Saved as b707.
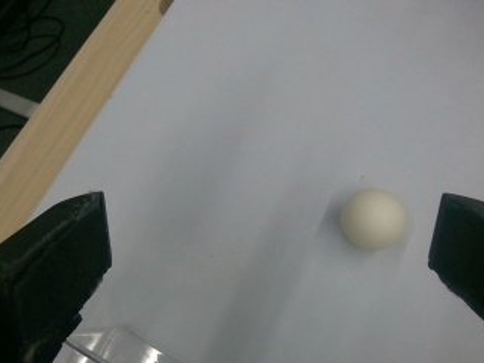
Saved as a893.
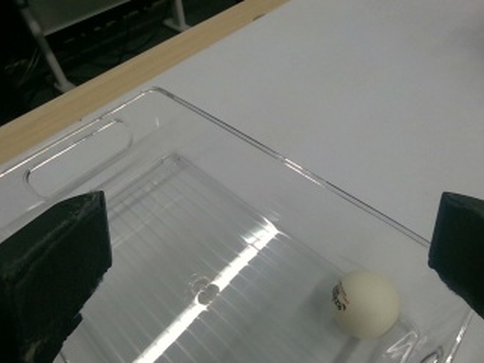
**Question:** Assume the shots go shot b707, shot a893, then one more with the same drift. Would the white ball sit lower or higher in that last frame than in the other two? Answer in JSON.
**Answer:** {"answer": "lower"}

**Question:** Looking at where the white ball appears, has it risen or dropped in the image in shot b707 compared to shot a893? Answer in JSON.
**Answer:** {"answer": "risen"}

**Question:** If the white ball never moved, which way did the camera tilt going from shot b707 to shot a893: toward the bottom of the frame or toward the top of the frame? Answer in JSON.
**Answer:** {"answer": "toward the top of the frame"}

